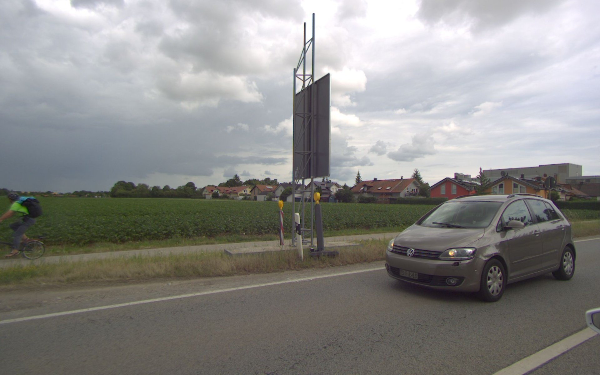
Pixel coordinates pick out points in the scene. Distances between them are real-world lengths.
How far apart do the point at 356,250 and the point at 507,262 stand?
339 cm

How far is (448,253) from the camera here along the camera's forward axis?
4.94m

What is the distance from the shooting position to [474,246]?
15.8ft

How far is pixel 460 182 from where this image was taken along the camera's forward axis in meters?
65.1

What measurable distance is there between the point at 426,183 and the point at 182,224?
253ft

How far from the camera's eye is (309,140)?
8167 millimetres

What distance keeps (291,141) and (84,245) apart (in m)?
7.67

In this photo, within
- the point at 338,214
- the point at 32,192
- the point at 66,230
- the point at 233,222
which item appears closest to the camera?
the point at 32,192

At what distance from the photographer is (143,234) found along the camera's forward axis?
11.6 meters

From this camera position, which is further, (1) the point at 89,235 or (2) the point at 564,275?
(1) the point at 89,235

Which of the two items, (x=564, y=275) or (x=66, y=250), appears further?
(x=66, y=250)

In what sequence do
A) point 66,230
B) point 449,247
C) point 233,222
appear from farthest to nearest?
1. point 233,222
2. point 66,230
3. point 449,247

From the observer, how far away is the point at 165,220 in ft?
42.6

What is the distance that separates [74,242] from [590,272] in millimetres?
14083

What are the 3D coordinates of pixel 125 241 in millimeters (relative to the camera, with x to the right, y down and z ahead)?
(-6144, 1715, 10674)

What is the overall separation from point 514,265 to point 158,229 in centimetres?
1144

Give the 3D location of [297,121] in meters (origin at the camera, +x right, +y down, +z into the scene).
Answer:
(-0.14, -1.92, 8.91)

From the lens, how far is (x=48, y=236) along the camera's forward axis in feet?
28.4

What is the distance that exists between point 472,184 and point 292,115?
58.6m

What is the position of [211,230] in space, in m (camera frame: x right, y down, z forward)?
(-3.78, 1.63, 12.75)

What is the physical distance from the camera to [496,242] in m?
4.75

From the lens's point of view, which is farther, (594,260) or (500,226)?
(594,260)

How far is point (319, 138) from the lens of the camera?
26.0 feet
